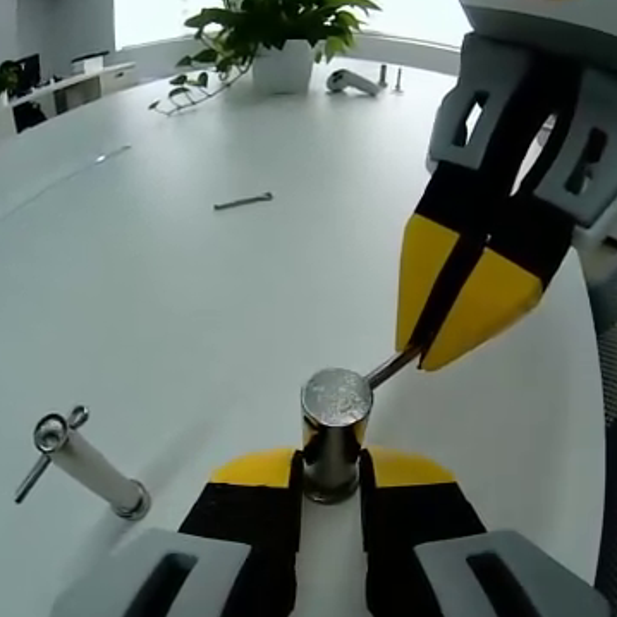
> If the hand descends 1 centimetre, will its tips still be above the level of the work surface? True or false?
True.
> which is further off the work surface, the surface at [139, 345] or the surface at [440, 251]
The surface at [440, 251].
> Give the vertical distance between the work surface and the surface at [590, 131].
13 centimetres.
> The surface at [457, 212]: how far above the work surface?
9 centimetres.
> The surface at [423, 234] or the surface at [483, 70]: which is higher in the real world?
The surface at [483, 70].
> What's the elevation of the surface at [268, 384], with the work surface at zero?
0 centimetres.
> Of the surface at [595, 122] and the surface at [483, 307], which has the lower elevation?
The surface at [483, 307].
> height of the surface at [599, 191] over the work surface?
12 centimetres.
